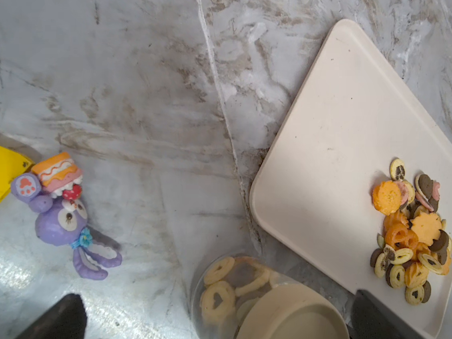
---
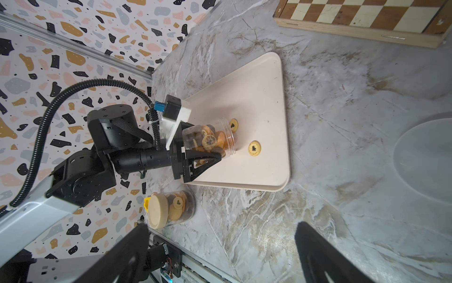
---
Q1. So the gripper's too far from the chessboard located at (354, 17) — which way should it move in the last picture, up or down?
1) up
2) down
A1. 1)

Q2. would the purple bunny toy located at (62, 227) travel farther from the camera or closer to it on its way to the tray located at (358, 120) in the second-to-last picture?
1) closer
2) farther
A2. 2)

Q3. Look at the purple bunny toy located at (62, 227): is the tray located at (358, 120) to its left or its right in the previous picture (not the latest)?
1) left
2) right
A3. 2)

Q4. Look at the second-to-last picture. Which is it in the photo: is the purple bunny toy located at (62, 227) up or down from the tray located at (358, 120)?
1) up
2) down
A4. 2)

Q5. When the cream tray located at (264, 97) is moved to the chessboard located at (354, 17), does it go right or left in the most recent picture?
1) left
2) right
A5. 2)

